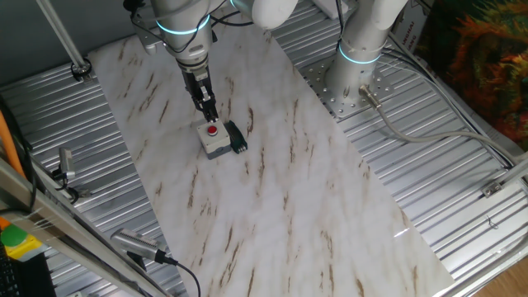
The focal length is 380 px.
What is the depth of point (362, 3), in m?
0.937
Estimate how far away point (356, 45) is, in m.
1.042
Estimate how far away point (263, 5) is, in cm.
62.0
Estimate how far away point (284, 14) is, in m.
0.662
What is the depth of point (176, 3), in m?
0.633
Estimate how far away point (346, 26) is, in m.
1.044
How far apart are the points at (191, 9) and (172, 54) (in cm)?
12.3
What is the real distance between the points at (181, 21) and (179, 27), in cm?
1.4
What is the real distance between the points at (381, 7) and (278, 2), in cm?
38.1
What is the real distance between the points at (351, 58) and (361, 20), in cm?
13.5
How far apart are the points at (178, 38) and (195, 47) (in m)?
0.037
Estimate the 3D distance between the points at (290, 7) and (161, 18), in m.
0.229
